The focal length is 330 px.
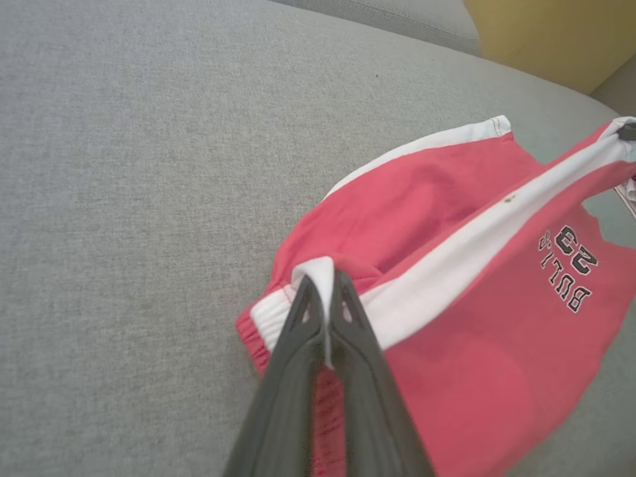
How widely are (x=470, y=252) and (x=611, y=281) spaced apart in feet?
0.624

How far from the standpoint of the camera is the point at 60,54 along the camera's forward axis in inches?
7.73

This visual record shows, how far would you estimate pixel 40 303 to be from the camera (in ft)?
0.436

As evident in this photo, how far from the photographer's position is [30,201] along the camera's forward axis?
149mm

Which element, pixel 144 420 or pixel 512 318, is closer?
pixel 144 420

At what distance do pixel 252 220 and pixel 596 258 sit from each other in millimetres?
253

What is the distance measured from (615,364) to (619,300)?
0.175 feet

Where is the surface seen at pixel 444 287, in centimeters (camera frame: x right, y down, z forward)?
(4.6, 1.8, 11.9)

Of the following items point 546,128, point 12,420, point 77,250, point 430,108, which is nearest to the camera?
point 12,420

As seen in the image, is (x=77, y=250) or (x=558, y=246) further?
(x=558, y=246)

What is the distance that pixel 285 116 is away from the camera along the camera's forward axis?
225 millimetres

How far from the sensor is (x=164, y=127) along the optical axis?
19.0 cm

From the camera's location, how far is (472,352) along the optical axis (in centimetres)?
16.9

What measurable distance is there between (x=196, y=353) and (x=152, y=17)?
0.252 meters

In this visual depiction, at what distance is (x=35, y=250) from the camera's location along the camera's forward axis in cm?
14.1

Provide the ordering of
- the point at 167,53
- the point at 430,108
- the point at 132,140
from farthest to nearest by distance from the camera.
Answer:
the point at 430,108
the point at 167,53
the point at 132,140

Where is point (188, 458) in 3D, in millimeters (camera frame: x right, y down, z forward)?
(-52, 88, 130)

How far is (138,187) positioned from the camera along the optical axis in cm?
16.8

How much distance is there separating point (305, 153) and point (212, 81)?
0.083 meters

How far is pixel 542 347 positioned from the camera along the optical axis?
189mm

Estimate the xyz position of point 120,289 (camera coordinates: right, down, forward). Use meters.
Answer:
(-0.088, 0.023, 0.145)

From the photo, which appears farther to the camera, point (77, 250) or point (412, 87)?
point (412, 87)

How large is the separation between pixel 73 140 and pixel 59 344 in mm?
106
